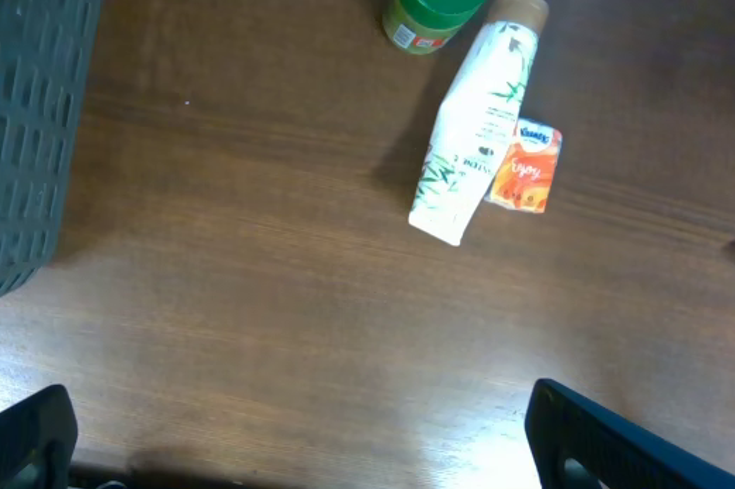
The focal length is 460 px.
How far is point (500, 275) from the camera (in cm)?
42.9
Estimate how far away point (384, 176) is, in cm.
42.0
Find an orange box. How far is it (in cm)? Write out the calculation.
Pixel: (521, 186)
Edge pixels: (513, 208), (543, 125)
Apparent size = √((543 - 513)² + (208 - 125)²) = 88 px
Actual size ≈ 7.8 cm
Depth = focal length × actual size / apparent size = 460 × 7.8 / 88 = 40.8 cm
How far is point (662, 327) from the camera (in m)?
0.438
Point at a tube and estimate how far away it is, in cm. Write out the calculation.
Pixel: (474, 130)
Edge pixels: (444, 100), (514, 127)
Apparent size = √((514 - 444)² + (127 - 100)²) = 75 px
Actual size ≈ 6.3 cm
Depth = focal length × actual size / apparent size = 460 × 6.3 / 75 = 38.6 cm
